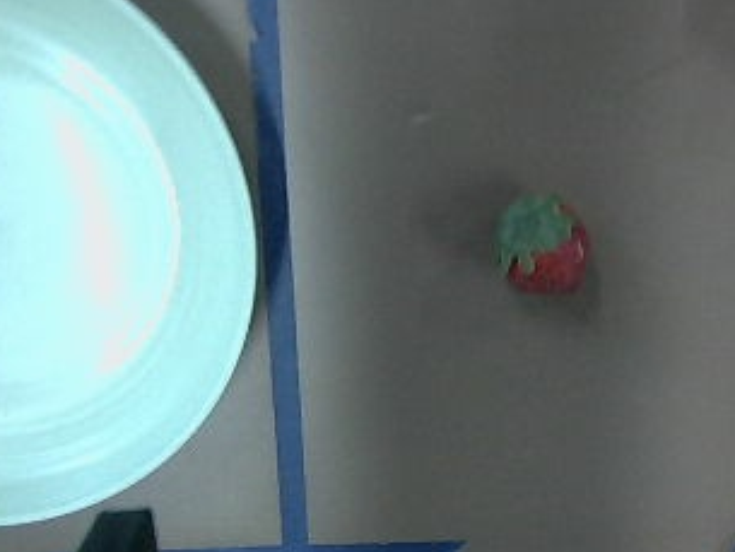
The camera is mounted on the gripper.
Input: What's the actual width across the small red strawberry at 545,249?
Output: 3.0 cm
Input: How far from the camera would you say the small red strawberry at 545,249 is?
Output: 37.0 cm
